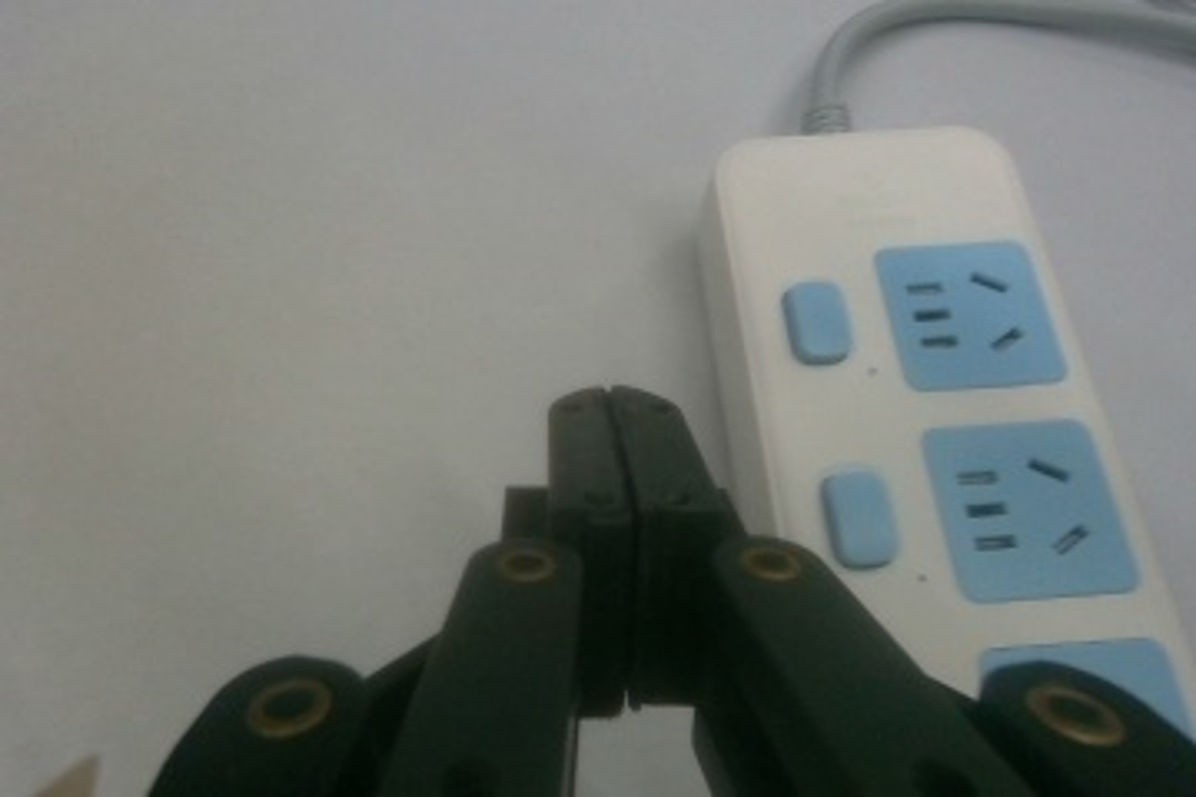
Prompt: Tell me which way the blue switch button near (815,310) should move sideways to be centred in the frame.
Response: left

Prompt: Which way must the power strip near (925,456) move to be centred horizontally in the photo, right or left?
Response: left

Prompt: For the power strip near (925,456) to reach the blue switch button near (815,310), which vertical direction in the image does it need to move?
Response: up

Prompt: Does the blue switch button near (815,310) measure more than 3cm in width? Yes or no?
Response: No

